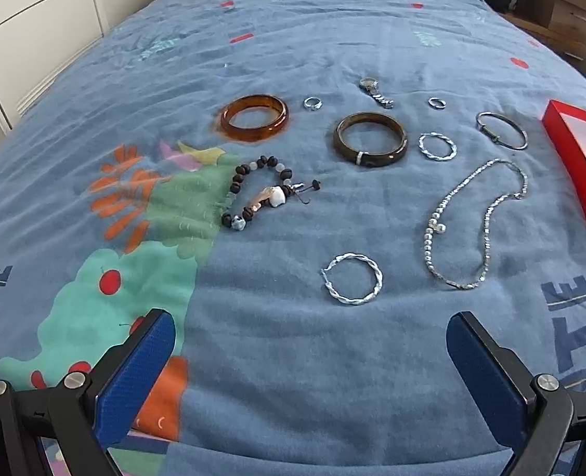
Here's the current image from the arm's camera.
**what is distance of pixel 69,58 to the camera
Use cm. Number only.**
91.4

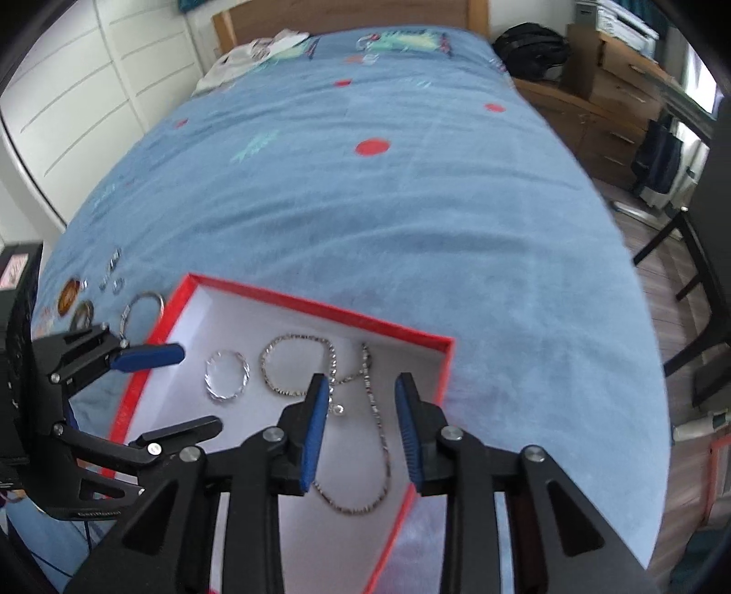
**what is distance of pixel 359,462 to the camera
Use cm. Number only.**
14.6

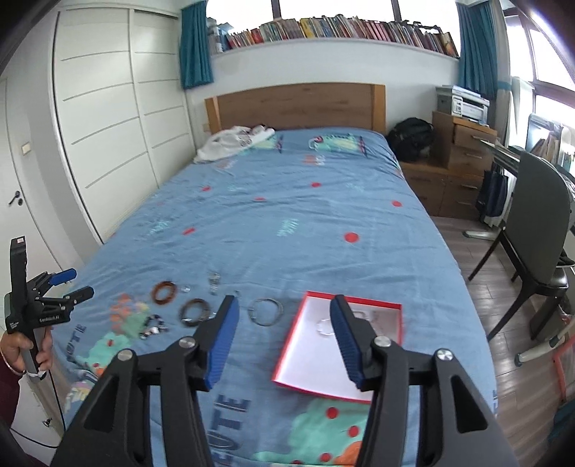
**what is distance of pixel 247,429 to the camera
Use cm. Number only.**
26.7

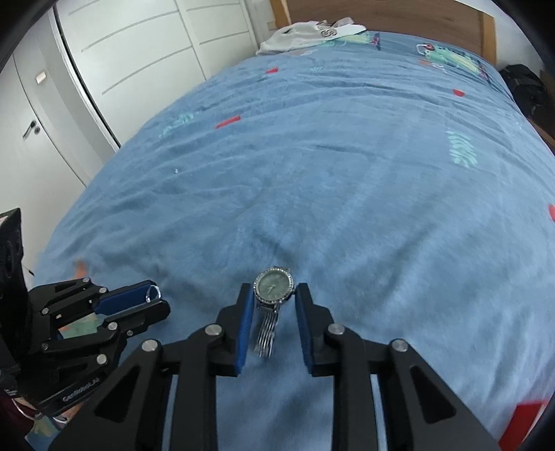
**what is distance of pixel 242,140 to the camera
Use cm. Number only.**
26.0

